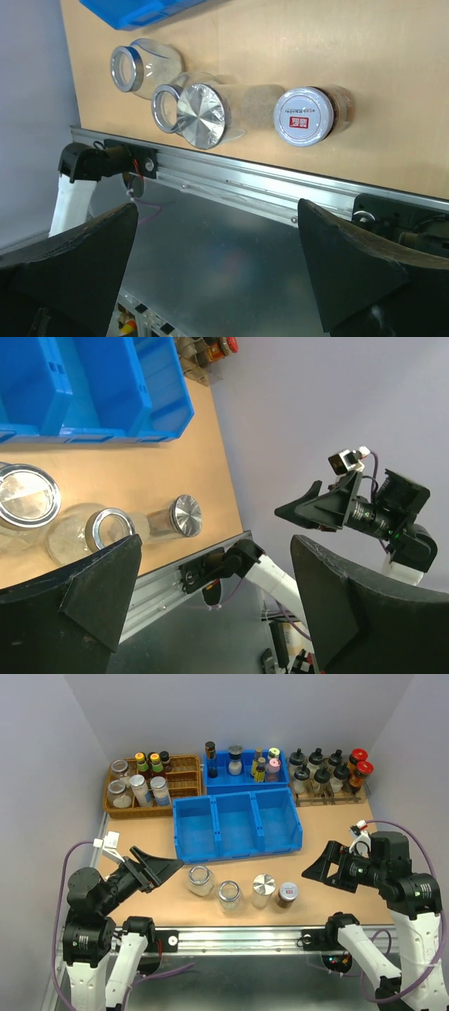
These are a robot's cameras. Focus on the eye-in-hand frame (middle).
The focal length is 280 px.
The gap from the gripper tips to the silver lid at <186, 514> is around 28.5 cm.
